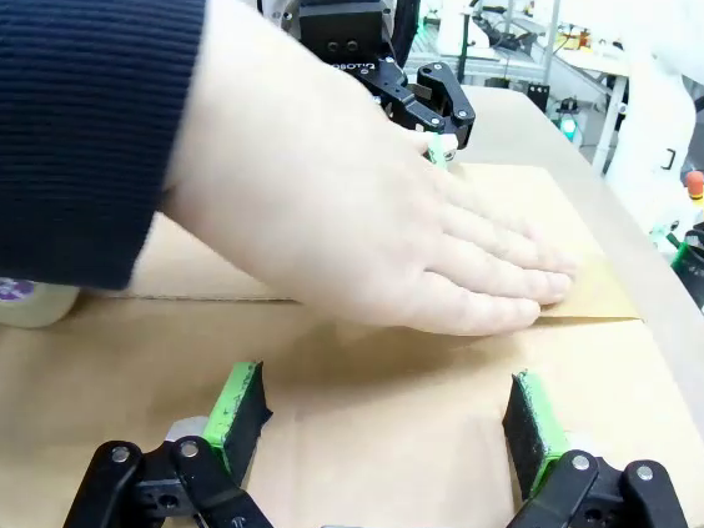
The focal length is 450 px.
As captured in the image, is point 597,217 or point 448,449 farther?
point 597,217

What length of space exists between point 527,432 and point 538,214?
0.151 m

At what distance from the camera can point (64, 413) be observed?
0.453 feet

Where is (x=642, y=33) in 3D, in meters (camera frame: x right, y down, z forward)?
(0.400, -0.320, 0.476)

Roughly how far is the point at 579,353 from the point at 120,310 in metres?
0.198

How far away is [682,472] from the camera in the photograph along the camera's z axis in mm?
118

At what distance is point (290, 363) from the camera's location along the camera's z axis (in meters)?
0.162

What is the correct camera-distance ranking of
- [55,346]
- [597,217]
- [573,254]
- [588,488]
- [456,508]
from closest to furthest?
[588,488]
[456,508]
[55,346]
[573,254]
[597,217]

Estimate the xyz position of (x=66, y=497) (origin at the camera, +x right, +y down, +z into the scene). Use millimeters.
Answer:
(-94, 76, 114)

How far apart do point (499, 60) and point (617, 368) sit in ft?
4.923

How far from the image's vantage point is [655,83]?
490 millimetres

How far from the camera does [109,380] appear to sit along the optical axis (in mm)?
152

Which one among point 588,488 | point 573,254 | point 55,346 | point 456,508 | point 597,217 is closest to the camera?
point 588,488

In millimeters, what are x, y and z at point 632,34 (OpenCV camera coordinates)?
(394, -325, 494)

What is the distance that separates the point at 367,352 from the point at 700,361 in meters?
0.304

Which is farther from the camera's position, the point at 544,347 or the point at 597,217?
the point at 597,217

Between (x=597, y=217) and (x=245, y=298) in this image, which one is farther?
(x=597, y=217)

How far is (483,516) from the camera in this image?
0.116m

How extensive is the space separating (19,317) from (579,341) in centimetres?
25.1

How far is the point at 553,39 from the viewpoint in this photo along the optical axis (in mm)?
1366

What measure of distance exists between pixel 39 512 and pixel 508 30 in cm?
212.6

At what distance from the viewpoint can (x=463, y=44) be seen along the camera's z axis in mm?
1360

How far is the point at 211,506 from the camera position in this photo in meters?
0.084
